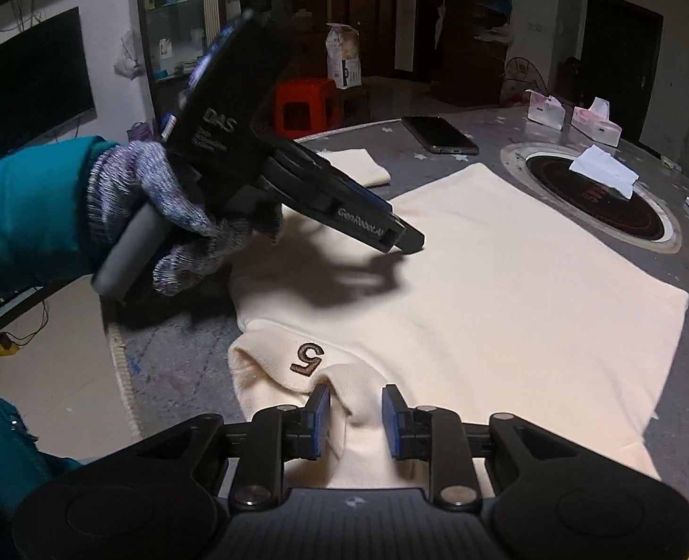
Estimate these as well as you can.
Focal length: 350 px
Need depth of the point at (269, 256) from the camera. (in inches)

10.2

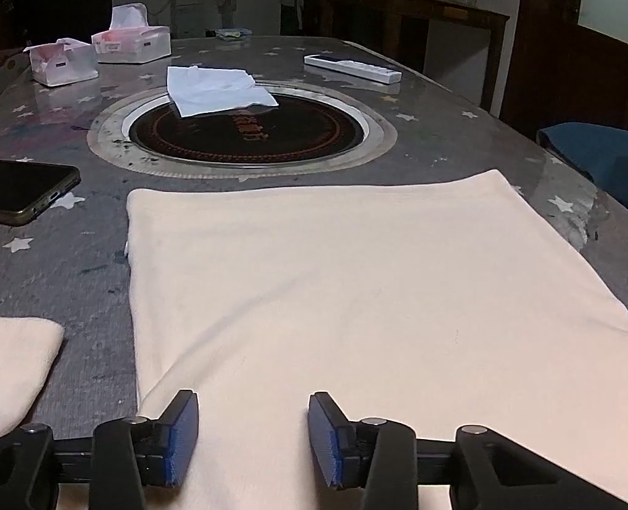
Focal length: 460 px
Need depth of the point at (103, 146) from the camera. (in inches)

15.0

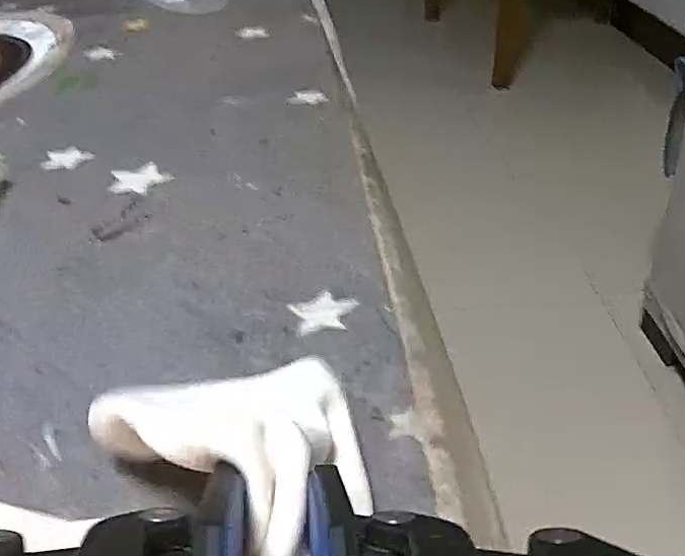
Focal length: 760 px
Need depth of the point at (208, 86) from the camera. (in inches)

18.0

